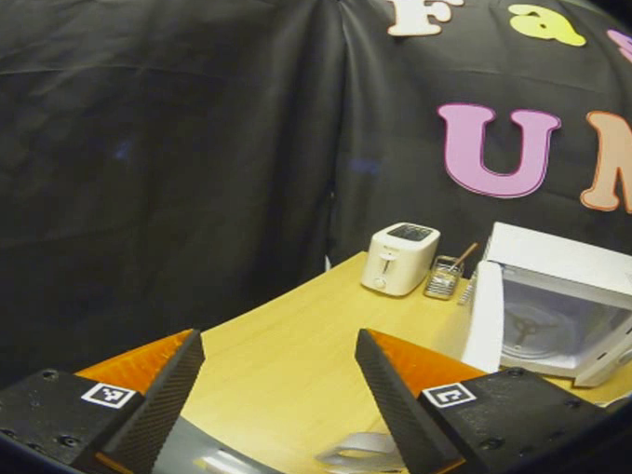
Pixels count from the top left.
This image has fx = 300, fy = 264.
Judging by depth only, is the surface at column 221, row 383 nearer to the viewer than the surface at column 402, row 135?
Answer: yes
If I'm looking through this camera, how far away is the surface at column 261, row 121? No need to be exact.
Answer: 649 mm
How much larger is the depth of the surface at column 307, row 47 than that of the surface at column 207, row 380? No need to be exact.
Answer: 352 mm
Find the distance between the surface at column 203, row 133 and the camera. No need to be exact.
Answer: 559 mm
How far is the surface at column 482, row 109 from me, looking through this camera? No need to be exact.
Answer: 578 mm
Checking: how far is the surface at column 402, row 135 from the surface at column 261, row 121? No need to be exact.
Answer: 378 mm
